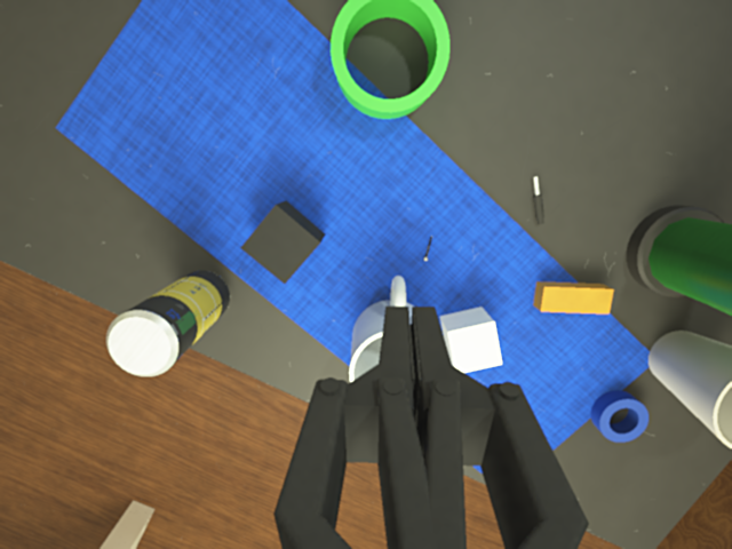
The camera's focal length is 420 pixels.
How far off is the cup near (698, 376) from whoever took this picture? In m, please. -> 0.38 m
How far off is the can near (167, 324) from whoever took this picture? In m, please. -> 0.31 m
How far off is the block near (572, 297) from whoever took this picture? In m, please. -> 0.42 m
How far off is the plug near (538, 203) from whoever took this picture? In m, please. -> 0.41 m
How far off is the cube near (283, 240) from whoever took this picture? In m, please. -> 0.37 m
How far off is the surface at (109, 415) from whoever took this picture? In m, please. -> 1.32 m
